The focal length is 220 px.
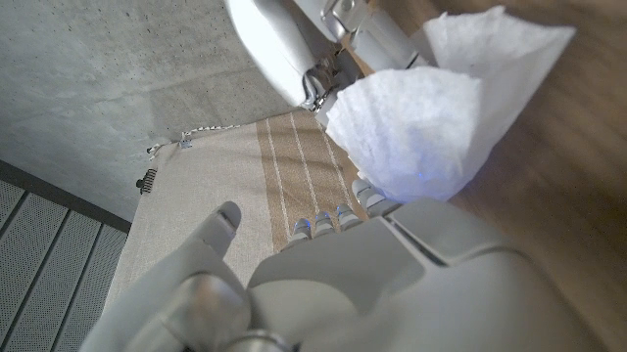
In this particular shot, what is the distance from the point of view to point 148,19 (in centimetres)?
69.2

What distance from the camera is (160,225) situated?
2.674ft

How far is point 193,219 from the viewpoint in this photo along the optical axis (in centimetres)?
80.3

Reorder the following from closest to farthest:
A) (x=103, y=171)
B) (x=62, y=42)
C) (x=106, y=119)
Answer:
(x=62, y=42) < (x=106, y=119) < (x=103, y=171)

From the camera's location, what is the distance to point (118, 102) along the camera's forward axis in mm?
895

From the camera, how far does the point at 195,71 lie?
0.840 m

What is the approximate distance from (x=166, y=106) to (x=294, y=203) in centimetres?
69.3

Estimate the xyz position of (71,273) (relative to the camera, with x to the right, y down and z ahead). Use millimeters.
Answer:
(-1331, 476, 1231)

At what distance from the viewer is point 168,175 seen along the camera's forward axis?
95.0 cm

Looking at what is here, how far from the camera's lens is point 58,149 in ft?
3.409

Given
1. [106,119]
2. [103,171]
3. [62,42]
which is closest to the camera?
[62,42]

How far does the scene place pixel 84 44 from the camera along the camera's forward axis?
72.1 cm

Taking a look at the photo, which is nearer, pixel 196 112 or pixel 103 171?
pixel 196 112

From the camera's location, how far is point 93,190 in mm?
1304

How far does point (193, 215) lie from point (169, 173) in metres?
0.273

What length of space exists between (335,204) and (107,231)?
1.652 metres

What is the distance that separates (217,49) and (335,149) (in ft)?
1.782

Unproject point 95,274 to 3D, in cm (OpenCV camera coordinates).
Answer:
(-128.3, 51.7, 132.2)

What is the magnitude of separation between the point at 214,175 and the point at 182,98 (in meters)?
0.329

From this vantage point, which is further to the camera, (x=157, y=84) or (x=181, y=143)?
(x=181, y=143)

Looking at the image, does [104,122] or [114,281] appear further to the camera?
[104,122]

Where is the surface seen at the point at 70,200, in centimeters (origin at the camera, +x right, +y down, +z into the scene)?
(-142.3, 10.9, 131.0)

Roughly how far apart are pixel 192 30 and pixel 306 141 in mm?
521
